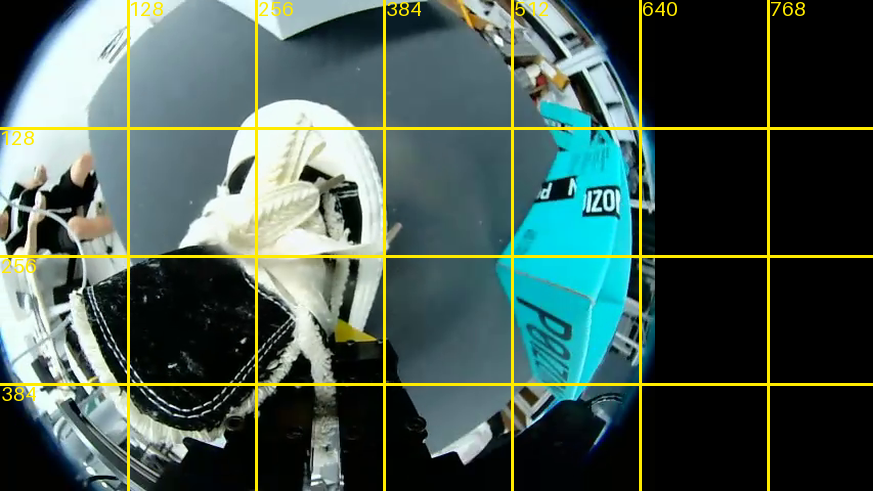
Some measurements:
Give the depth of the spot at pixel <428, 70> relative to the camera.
about 18.6 cm
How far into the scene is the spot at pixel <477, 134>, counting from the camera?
about 19.5 cm
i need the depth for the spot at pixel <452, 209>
about 20.7 cm
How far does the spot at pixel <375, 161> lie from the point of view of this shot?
about 20.3 cm
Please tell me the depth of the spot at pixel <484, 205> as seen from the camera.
about 20.6 cm
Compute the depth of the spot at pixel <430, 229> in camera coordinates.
about 21.1 cm
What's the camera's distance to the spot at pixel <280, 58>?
about 18.8 cm
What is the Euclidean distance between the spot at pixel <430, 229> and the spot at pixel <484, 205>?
about 8.4 cm
